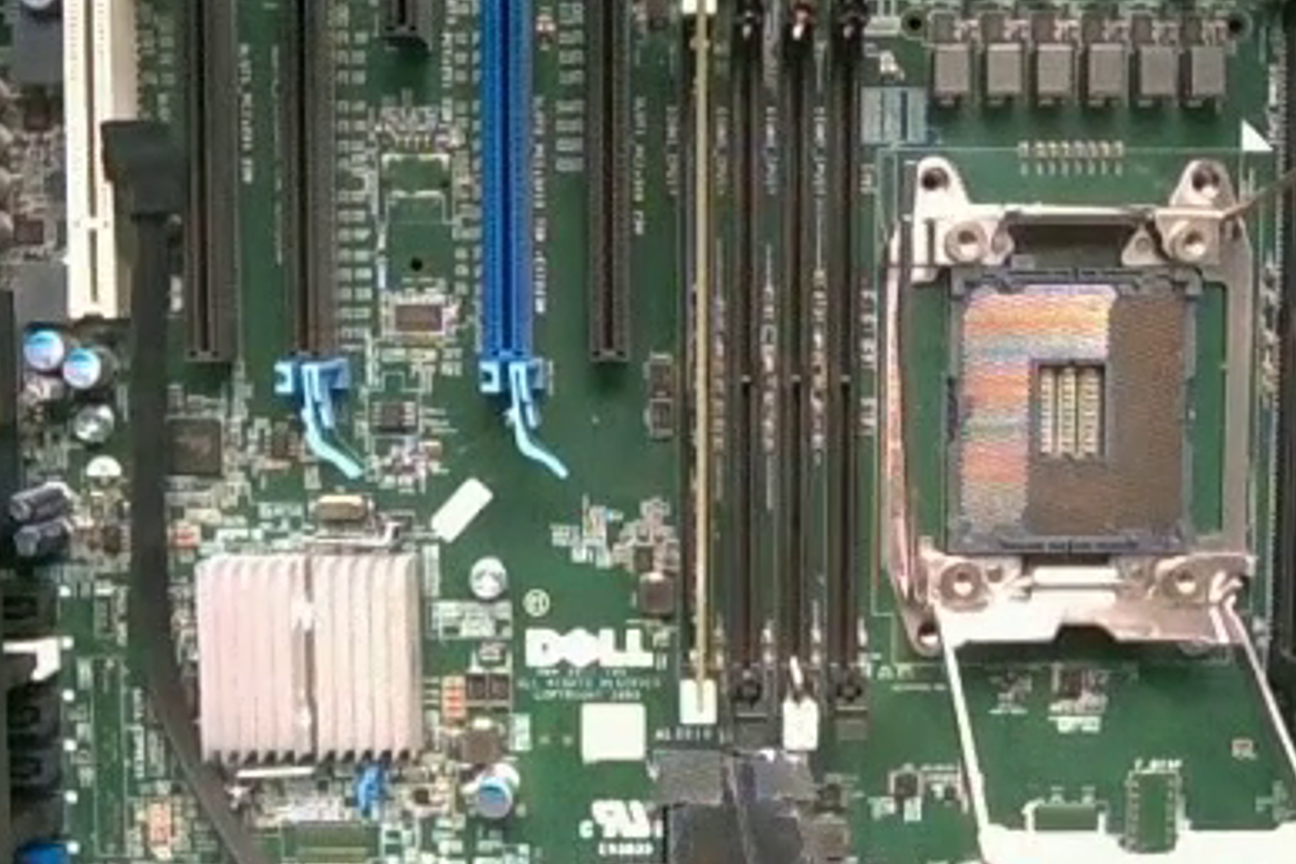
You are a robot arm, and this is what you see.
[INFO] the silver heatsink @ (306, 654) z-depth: 272 millimetres
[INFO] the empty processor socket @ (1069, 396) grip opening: 49 millimetres
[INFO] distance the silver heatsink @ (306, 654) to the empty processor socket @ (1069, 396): 167 millimetres
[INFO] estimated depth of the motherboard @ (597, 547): 278 millimetres
